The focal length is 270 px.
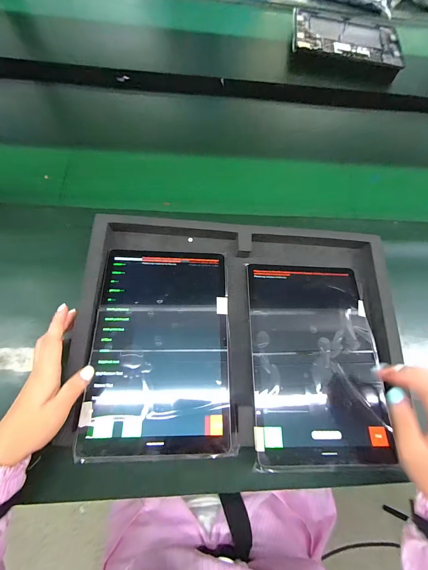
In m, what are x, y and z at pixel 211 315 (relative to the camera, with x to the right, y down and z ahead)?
(-0.004, 0.040, 0.355)

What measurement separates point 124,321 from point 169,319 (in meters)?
0.057

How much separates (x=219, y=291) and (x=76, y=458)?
0.249 metres

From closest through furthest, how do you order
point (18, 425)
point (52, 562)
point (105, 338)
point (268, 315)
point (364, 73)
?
point (18, 425), point (105, 338), point (268, 315), point (364, 73), point (52, 562)

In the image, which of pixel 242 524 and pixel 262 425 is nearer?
pixel 262 425

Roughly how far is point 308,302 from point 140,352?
0.240 meters

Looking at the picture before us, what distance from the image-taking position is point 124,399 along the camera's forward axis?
305mm

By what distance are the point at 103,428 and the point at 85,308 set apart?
0.463 feet

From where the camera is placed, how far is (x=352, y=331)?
1.205 ft

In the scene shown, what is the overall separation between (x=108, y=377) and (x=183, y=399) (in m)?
0.091

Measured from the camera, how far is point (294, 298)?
1.255ft

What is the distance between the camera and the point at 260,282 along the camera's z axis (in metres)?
0.387

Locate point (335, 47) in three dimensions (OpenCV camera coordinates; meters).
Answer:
(0.272, -0.531, 0.597)

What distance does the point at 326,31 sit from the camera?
61.4 centimetres

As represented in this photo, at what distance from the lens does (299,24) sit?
2.022 ft

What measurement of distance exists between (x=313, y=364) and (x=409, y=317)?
1.027 feet

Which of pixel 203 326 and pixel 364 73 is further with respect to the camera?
pixel 364 73

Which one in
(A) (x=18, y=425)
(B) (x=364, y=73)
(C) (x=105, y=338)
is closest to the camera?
(A) (x=18, y=425)

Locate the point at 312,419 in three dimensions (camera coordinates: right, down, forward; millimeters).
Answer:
(117, 160, 316)

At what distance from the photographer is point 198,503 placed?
15.52 inches

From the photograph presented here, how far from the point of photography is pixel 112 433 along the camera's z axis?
29.0cm

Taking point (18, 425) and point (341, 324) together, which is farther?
point (341, 324)

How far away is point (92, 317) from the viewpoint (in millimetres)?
335
